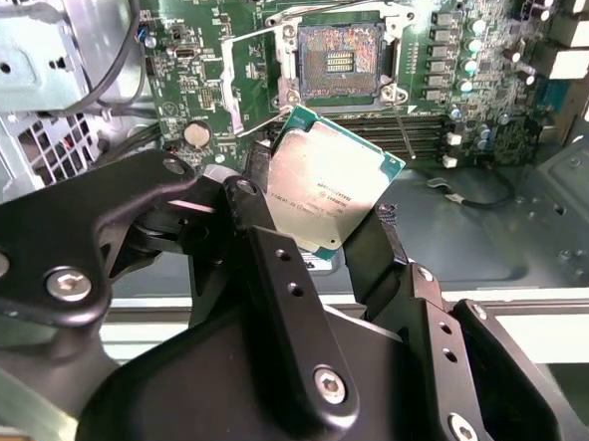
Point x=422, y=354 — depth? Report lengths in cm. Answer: 8.5
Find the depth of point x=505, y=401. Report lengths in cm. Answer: 9.6
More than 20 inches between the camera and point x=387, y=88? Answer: no
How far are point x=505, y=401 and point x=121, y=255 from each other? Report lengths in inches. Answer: 4.0
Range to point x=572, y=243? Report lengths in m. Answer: 0.238
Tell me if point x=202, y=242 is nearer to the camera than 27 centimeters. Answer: yes
